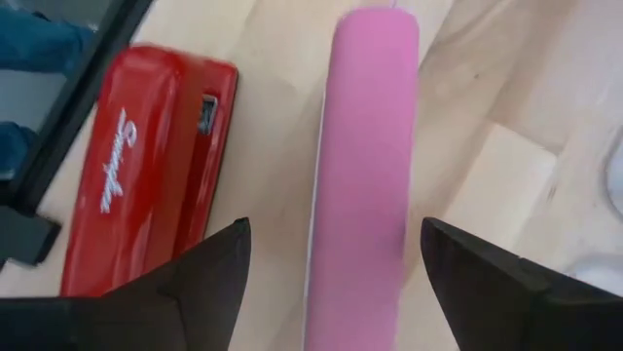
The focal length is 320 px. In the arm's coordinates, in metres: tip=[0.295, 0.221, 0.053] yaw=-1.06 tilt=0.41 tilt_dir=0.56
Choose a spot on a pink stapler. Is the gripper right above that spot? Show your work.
Pink stapler: at (365, 167)
Where the gripper would land: (340, 231)
Offset right in the image ≈ 0.006 m
Offset up in the image ≈ 0.022 m
Image right, in the arm's axes = (cos(yaw), sin(yaw)) = (cos(-1.06), sin(-1.06)) = (0.489, -0.872)
Image up, in the arm's axes = (-sin(yaw), cos(yaw)) = (0.872, 0.489)
Move = offset right × image right + offset up × image up = 0.006 × (0.489, -0.872) + 0.022 × (0.872, 0.489) = (0.022, 0.006) m
Target = tip + move = (0.295, 0.221) + (0.022, 0.006) = (0.317, 0.227) m
Length of the move = √(0.022² + 0.006²) = 0.023 m
Lined up (within 0.02 m)? 0.023 ≥ 0.02, so no
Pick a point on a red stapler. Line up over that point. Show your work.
Red stapler: at (146, 185)
Where the gripper would land: (340, 231)
Offset right in the image ≈ -0.070 m
Offset up in the image ≈ 0.015 m
Image right, in the arm's axes = (cos(yaw), sin(yaw)) = (cos(-1.06), sin(-1.06)) = (0.489, -0.872)
Image up, in the arm's axes = (-sin(yaw), cos(yaw)) = (0.872, 0.489)
Move = offset right × image right + offset up × image up = -0.070 × (0.489, -0.872) + 0.015 × (0.872, 0.489) = (-0.021, 0.068) m
Target = tip + move = (0.295, 0.221) + (-0.021, 0.068) = (0.274, 0.289) m
Length of the move = √((-0.021)² + 0.068²) = 0.071 m
Lined up to begin with (within 0.02 m)? 0.071 ≥ 0.02, so no
